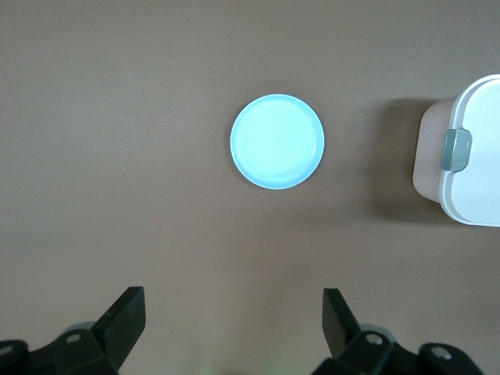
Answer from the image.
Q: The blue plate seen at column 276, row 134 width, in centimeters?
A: 18.4 centimeters
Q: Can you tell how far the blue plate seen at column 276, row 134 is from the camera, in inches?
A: 23.9 inches
